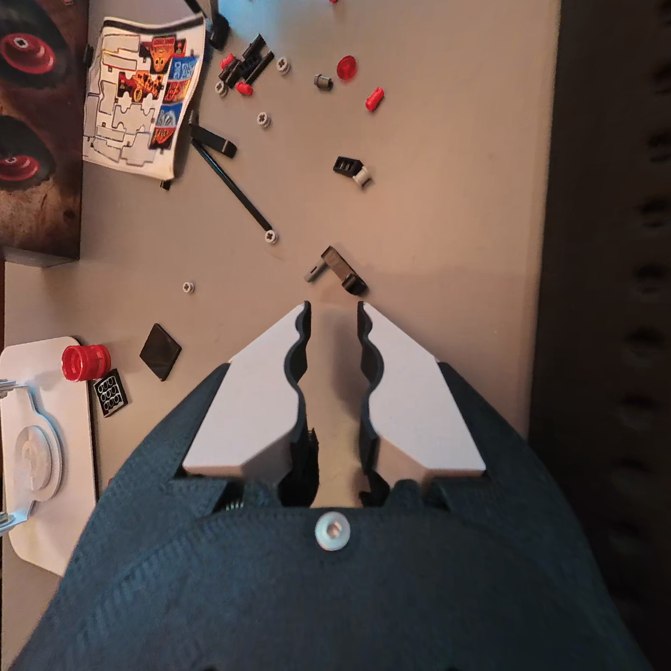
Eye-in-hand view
which is nearer, the grey table at <454, 181> or the red hub at <86, 362>
grey table

How far is the grey pin at <337, 270> to the red hub at <86, 362>? (Unit: centimeters) Just the number.
22.1

From where the camera is, is the spot at <40, 151> the more distant one compared to the grey pin at <337, 270>?
Yes.

Farther one, the spot at <617, 435> or the spot at <417, 196>?
spot at <417, 196>

Need to know if the spot at <381, 504> is further from the camera than the spot at <512, 227>.
Yes.

What's the range from the camera to the spot at <521, 292>? (Unit: centimeters) Just the number.
12.6

Work out how far the spot at <387, 527> is from the camera's viewpoint. (Unit: centimeters) Just the number.
5.0

Taking depth into account, what's the distance between the grey table at <454, 181> and the spot at <417, 196>? (Unit: centimeters) Just the number.
1.7

